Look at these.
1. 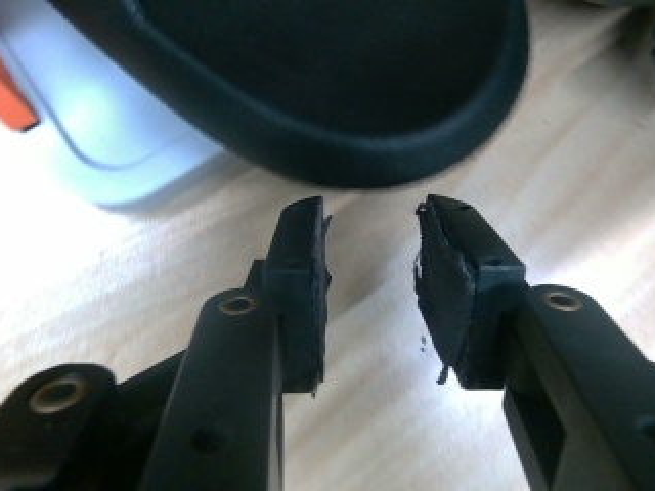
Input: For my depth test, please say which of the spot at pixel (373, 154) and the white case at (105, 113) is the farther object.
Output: The white case at (105, 113)
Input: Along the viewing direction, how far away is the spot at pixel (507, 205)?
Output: 0.136 metres
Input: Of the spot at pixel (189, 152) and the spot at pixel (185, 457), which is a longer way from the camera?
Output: The spot at pixel (189, 152)
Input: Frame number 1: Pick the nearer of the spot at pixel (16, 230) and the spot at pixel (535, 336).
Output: The spot at pixel (535, 336)
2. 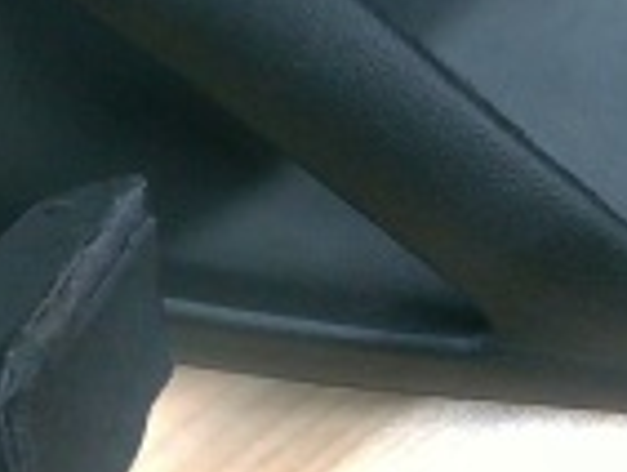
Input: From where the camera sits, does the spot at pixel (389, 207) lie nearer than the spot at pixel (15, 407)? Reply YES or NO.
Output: NO
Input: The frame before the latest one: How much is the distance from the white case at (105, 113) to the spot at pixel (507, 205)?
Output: 0.121 metres
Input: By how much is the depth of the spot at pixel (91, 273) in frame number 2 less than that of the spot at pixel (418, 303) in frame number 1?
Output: 0.040 metres
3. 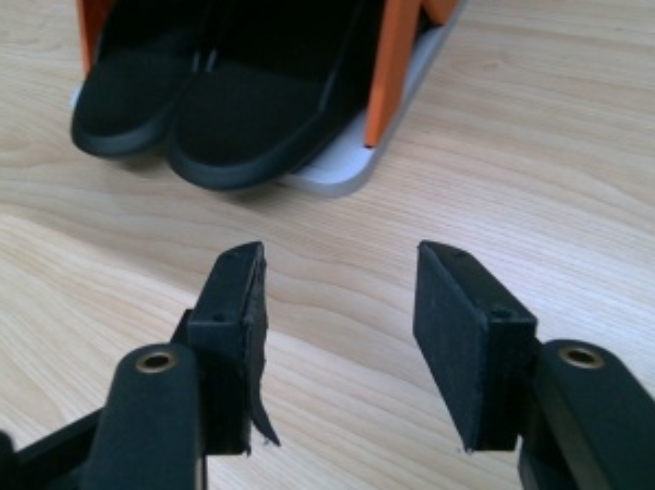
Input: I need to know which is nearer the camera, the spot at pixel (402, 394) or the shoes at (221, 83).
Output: The spot at pixel (402, 394)
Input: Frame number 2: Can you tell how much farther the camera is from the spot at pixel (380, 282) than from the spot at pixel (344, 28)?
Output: 0.048 metres
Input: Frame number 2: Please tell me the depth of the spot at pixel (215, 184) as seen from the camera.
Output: 0.165 metres
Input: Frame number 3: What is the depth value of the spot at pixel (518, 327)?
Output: 0.073 metres
